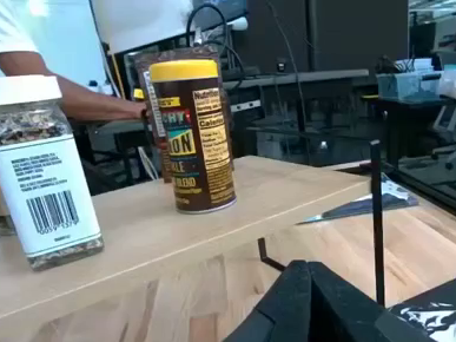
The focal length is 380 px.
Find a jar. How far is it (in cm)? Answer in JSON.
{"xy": [31, 144], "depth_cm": 21.6}
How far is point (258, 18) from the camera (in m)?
1.72
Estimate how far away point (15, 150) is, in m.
0.21
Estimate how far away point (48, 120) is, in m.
0.22
